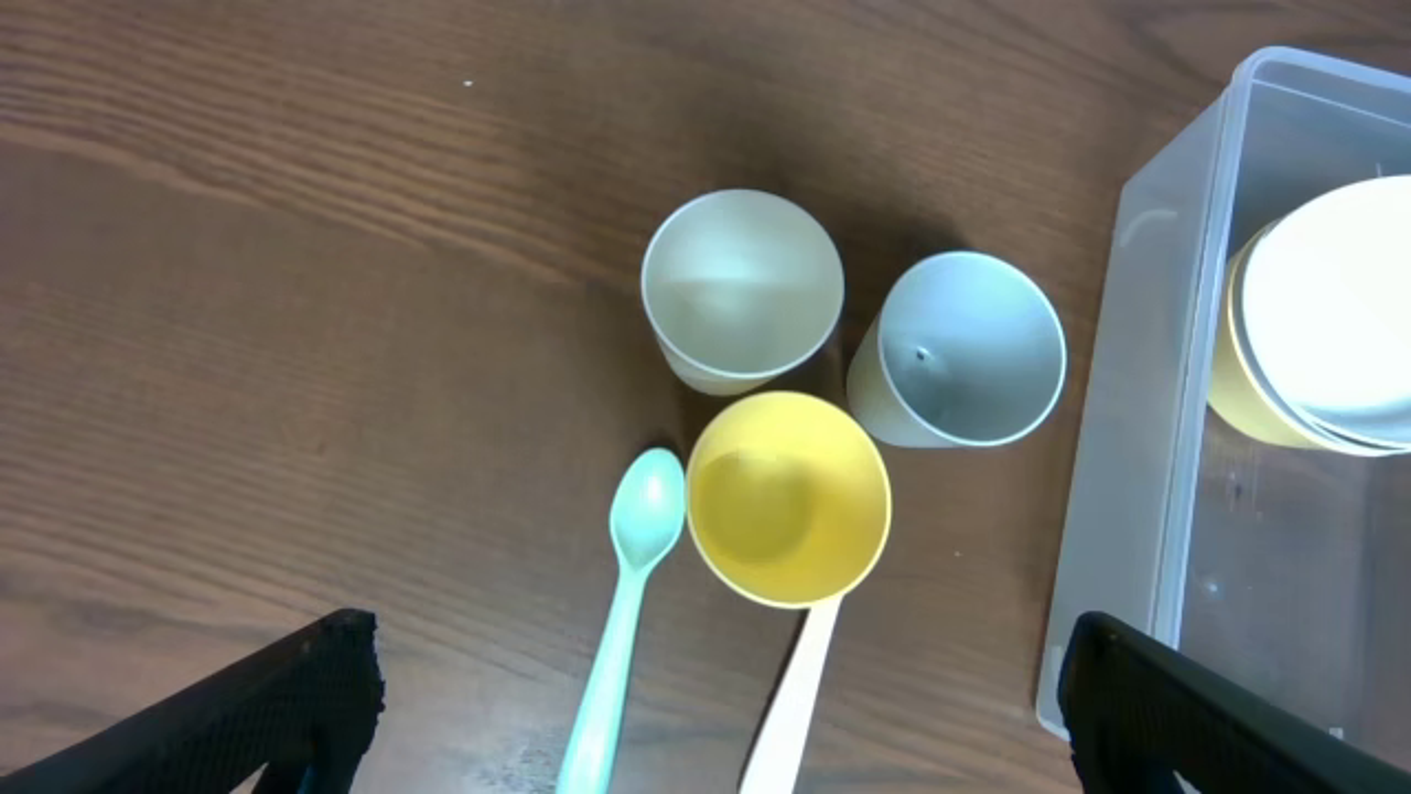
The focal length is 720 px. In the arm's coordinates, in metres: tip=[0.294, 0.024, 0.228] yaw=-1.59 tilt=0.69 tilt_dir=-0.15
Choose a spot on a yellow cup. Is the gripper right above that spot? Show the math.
Yellow cup: at (785, 473)
Spot straight below the gripper: (648, 590)
Offset right in the picture: about 0.062 m
Offset up in the picture: about 0.054 m
Picture right, in the arm's axes = (cos(yaw), sin(yaw)) = (cos(-1.59), sin(-1.59)) = (-0.019, -1.000)
Picture up, in the arm's axes = (-sin(yaw), cos(yaw)) = (1.000, -0.019)
Move = offset right * picture right + offset up * picture up = 0.062 * (-0.019, -1.000) + 0.054 * (1.000, -0.019) = (0.053, -0.063) m
Target = tip + move = (0.294, 0.024) + (0.053, -0.063) = (0.347, -0.039) m
Distance to move = sqrt(0.053^2 + (-0.063)^2) = 0.082 m
Lined up (within 0.02 m)? 0.082 >= 0.02, so no
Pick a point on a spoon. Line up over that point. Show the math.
Spoon: at (649, 503)
Spot straight below the gripper: (648, 590)
Offset right in the picture: about -0.002 m
Offset up in the picture: about 0.039 m
Picture right, in the arm's axes = (cos(yaw), sin(yaw)) = (cos(-1.59), sin(-1.59)) = (-0.019, -1.000)
Picture up, in the arm's axes = (-sin(yaw), cos(yaw)) = (1.000, -0.019)
Move = offset right * picture right + offset up * picture up = -0.002 * (-0.019, -1.000) + 0.039 * (1.000, -0.019) = (0.039, 0.001) m
Target = tip + move = (0.294, 0.024) + (0.039, 0.001) = (0.333, 0.025) m
Distance to move = sqrt(0.039^2 + 0.001^2) = 0.039 m
Lined up before moving (within 0.02 m)? 0.039 >= 0.02, so no
